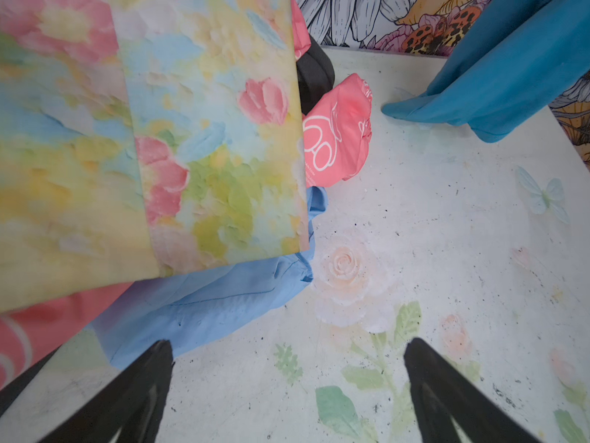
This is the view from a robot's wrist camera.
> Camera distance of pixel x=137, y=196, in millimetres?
The depth is 109 millimetres.
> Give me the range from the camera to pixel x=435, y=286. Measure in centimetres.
Estimated at 30.9 centimetres.
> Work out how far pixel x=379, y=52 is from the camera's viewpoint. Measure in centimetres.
Close to 44.0 centimetres.
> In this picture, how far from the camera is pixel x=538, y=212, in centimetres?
40.6 centimetres from the camera.
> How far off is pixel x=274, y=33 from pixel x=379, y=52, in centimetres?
Just about 36.5 centimetres.
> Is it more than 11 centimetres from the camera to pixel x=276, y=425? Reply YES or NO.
YES.
